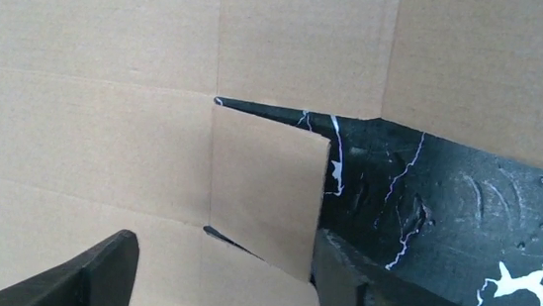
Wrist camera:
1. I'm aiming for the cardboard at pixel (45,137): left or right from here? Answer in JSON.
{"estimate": "left"}
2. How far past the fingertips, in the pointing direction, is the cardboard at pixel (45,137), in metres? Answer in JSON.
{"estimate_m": 0.074}
